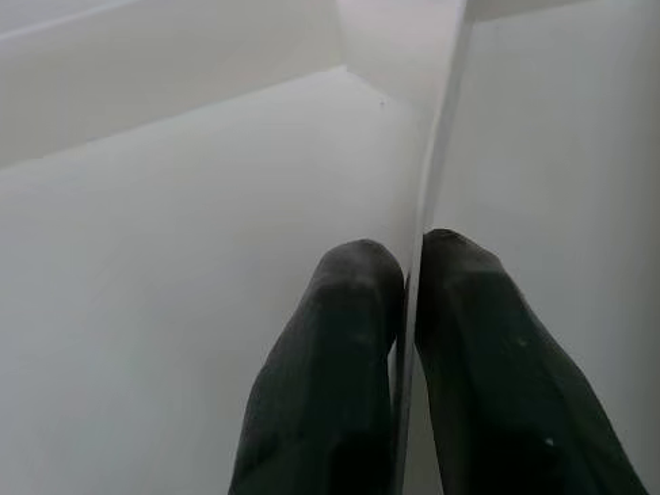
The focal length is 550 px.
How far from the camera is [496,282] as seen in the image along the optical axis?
7.2cm

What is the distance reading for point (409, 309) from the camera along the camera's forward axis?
0.273 feet

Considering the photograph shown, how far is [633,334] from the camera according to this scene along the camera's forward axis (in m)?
0.117

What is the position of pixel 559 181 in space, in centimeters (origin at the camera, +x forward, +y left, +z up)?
(14.0, -6.0, 1.7)

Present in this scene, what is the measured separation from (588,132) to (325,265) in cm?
9.9

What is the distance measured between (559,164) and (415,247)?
72 millimetres

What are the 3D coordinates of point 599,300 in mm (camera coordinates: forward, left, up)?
(121, -60, -12)

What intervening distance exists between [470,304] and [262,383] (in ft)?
0.097

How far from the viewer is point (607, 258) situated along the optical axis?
0.127m

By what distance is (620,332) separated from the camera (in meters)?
0.117

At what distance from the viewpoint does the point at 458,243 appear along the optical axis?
0.084 m

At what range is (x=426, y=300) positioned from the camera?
80mm

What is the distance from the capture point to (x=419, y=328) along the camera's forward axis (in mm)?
82

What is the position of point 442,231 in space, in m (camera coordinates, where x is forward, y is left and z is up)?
(0.092, -0.019, 0.003)

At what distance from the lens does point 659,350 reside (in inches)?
4.48

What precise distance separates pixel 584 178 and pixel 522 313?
0.085m
